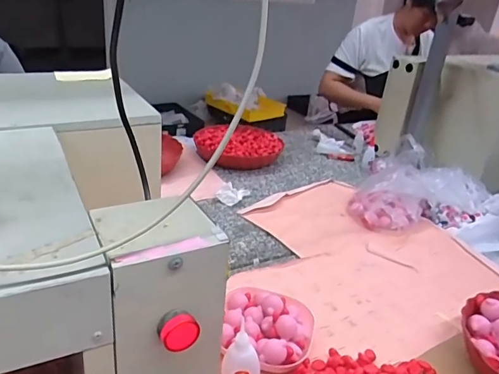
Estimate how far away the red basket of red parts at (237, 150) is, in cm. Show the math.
Opposite edges: (195, 145), (284, 145)
Real span ≈ 25.5 cm
Span in the image = 284 - 195 = 89 px
Focal length ≈ 420 px
Distance = focal length · real span / span in the image = 420 · 25.5 / 89 = 120.3 cm
